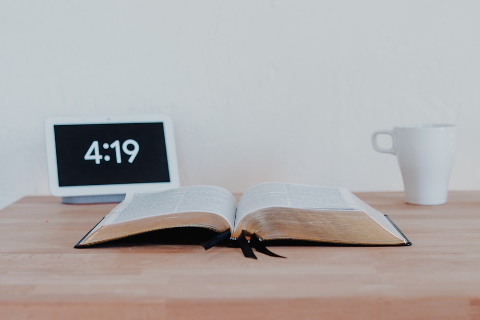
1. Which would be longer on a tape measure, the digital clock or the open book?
The open book is larger.
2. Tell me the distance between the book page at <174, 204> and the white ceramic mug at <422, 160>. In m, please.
Straight line: 0.315 m.
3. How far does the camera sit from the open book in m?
Somewhere near 0.753 m.
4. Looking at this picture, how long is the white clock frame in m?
That's around 0.171 m.
